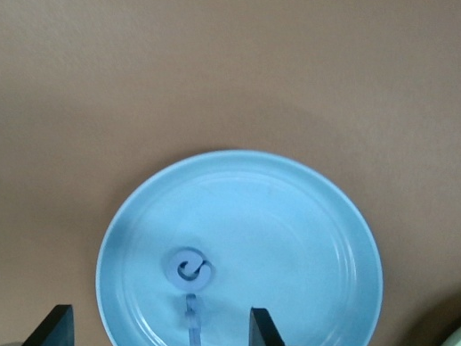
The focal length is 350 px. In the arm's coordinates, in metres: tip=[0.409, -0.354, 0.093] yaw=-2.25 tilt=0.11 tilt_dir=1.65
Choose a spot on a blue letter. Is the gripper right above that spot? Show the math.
Blue letter: pixel (190, 270)
Where the gripper would land: (178, 262)
Offset right in the picture ~ 0.009 m
Offset up in the picture ~ -0.006 m
Picture right, in the arm's axes = (cos(yaw), sin(yaw)) = (cos(-2.25), sin(-2.25)) = (-0.628, -0.778)
Picture up, in the arm's axes = (-sin(yaw), cos(yaw)) = (0.778, -0.628)
Move = offset right * picture right + offset up * picture up = 0.009 * (-0.628, -0.778) + (-0.006) * (0.778, -0.628) = (-0.010, -0.003) m
Goal = tip + move = (0.409, -0.354) + (-0.010, -0.003) = (0.399, -0.357) m
Length of the move = sqrt((-0.010)**2 + (-0.003)**2) = 0.010 m
Lined up (within 0.02 m)? 0.010 < 0.02, so yes
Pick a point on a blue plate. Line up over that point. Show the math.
Blue plate: pixel (304, 210)
Where the gripper would land: (178, 262)
Offset right in the picture ~ 0.089 m
Offset up in the picture ~ 0.037 m
Picture right, in the arm's axes = (cos(yaw), sin(yaw)) = (cos(-2.25), sin(-2.25)) = (-0.628, -0.778)
Picture up, in the arm's axes = (-sin(yaw), cos(yaw)) = (0.778, -0.628)
Move = offset right * picture right + offset up * picture up = 0.089 * (-0.628, -0.778) + 0.037 * (0.778, -0.628) = (-0.027, -0.092) m
Goal = tip + move = (0.409, -0.354) + (-0.027, -0.092) = (0.382, -0.446) m
Length of the move = sqrt((-0.027)**2 + (-0.092)**2) = 0.096 m
Lined up before moving (within 0.02 m)? 0.096 >= 0.02, so no
